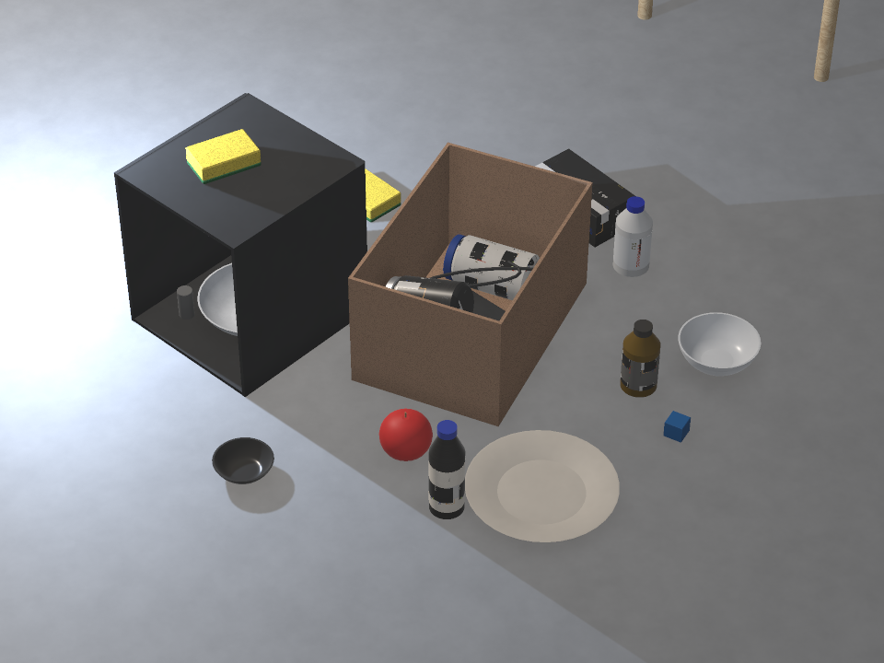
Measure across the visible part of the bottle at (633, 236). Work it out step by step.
Actual size ≈ 6.0 cm
Edges: (615, 235), (651, 238)
Size in pixels = √((651 − 615)² + (238 − 235)²) = 36 px
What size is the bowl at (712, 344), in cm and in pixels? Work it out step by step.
Actual size ≈ 13.0 cm
Edges: (680, 344), (760, 344)
Size in pixels = 760 − 680 = 80 px
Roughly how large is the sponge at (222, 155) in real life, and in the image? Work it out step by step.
Actual size ≈ 10.8 cm
Edges: (190, 167), (255, 145)
Size in pixels = √((255 − 190)² + (167 − 145)²) = 69 px
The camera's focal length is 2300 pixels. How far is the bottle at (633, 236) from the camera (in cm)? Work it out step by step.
Depth = focal length × actual size / size in pixels = 2300 × 6.0 / 36 = 383.3 cm
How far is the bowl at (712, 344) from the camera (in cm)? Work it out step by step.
Depth = focal length × actual size / size in pixels = 2300 × 13.0 / 80 = 373.8 cm
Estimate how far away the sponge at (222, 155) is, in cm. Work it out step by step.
Depth = focal length × actual size / size in pixels = 2300 × 10.8 / 69 = 360.0 cm
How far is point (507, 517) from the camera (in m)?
3.499
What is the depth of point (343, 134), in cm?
421.4
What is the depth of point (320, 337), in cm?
378.7
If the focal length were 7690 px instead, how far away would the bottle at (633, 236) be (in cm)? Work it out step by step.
Depth = focal length × actual size / size in pixels = 7690 × 6.0 / 36 = 1281.7 cm
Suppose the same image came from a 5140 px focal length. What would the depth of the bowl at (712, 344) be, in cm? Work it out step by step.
Depth = focal length × actual size / size in pixels = 5140 × 13.0 / 80 = 835.2 cm
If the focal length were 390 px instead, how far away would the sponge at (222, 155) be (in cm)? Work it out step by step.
Depth = focal length × actual size / size in pixels = 390 × 10.8 / 69 = 61.0 cm
